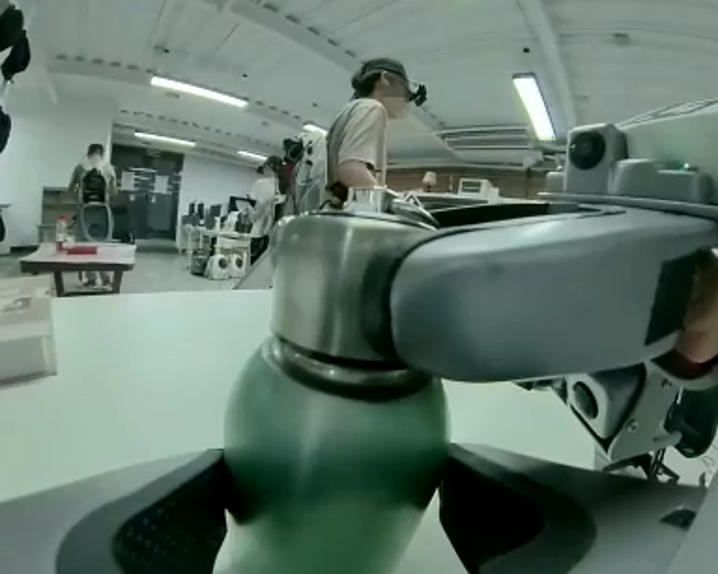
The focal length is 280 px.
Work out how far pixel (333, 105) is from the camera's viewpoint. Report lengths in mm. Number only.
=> 3758
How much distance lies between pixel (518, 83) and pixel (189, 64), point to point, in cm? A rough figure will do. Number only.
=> 359
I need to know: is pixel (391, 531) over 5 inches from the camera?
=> No.
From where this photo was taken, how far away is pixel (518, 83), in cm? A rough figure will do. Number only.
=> 198
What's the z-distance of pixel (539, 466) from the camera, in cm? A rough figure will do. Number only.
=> 8
